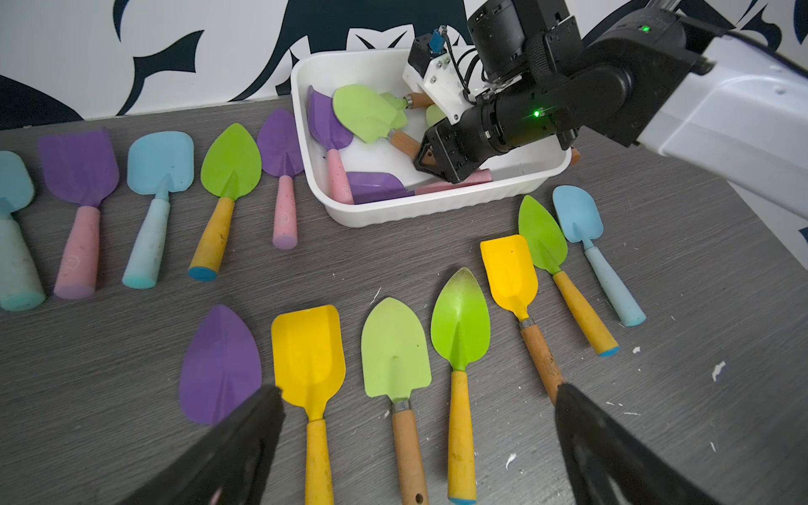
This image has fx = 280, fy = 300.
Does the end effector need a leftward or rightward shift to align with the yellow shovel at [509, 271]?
Right.

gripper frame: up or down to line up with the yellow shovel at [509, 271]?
In the end effector's frame, the vertical direction toward the yellow shovel at [509, 271] is down.

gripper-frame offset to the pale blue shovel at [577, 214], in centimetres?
Using the gripper's own axes, the move from the fingertips to the pale blue shovel at [577, 214] is 25.1 cm right, 7.0 cm down and 33.9 cm forward.

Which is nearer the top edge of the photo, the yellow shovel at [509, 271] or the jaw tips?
The yellow shovel at [509, 271] is nearer the top of the photo than the jaw tips.

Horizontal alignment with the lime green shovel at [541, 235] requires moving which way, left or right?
The lime green shovel at [541, 235]? right.

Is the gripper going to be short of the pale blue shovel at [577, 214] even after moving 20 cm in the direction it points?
yes

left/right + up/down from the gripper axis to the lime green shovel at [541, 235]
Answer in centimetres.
It's 18.6 cm right and 8.6 cm down in the gripper's frame.

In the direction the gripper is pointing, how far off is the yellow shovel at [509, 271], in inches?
I'd say 9.8 in.

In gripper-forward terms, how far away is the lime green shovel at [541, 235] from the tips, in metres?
Around 0.304 m to go.

